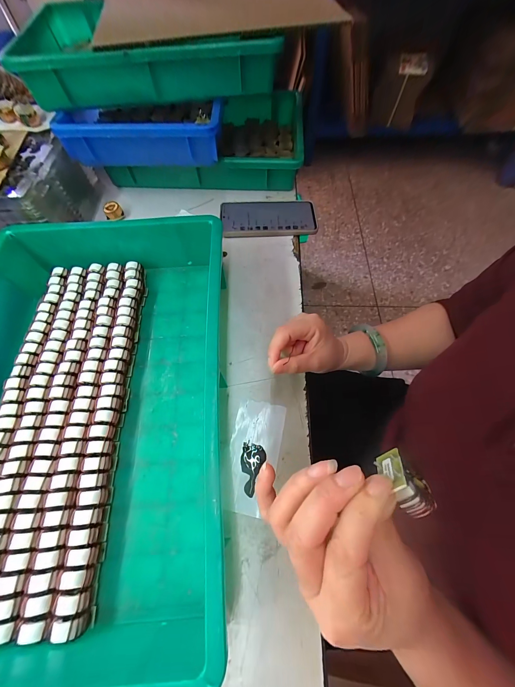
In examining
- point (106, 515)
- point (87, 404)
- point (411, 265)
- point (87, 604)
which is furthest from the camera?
point (411, 265)

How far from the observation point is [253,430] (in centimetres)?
30.8

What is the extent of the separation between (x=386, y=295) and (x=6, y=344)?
1370 millimetres

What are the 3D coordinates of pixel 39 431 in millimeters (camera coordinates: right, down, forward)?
(-229, 93, 283)

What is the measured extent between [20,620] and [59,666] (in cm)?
5.8

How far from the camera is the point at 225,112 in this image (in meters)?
0.546

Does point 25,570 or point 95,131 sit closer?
point 25,570

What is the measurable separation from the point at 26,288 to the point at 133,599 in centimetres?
39.1

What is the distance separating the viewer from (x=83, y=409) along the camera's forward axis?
293 mm

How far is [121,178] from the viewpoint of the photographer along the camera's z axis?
495 mm

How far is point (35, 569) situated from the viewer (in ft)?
0.750

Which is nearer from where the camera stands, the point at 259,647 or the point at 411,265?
the point at 259,647

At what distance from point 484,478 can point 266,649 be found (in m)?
0.223

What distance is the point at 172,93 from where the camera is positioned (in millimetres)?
399

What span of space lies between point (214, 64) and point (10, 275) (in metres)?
0.404

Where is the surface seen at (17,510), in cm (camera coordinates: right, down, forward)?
(-22.3, 15.5, 25.0)

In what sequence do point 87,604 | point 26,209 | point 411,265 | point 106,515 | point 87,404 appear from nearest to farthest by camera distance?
point 87,604 < point 106,515 < point 87,404 < point 26,209 < point 411,265

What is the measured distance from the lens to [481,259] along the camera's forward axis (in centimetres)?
143.0

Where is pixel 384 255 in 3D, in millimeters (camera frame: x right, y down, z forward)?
(687, -476, 1457)

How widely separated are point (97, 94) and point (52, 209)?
0.615 ft

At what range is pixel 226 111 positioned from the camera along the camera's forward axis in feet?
1.765

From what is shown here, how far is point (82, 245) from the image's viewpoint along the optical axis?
0.375 m

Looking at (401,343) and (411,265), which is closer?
(401,343)
